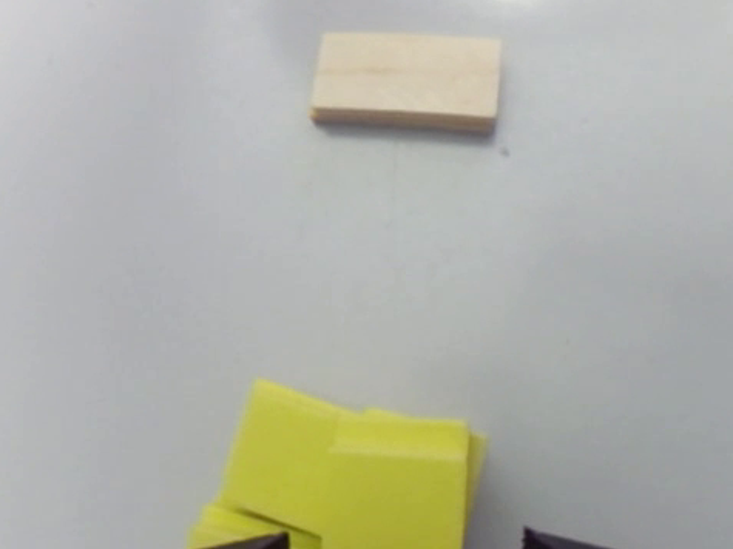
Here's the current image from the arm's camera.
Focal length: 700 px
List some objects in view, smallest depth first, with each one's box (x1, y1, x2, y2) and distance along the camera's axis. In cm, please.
yellow block: [221, 381, 350, 540], 12.4 cm
wooden block: [310, 32, 502, 133], 13.9 cm

